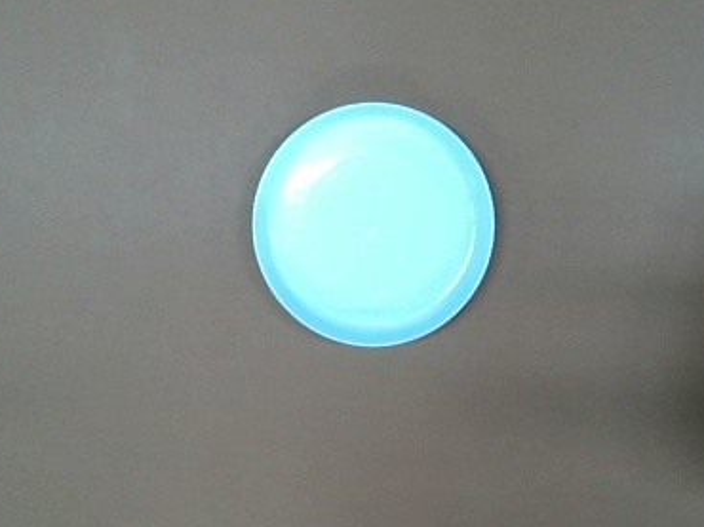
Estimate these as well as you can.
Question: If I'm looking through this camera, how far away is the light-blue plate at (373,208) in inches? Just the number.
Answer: 22.5

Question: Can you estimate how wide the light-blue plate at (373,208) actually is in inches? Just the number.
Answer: 7.3

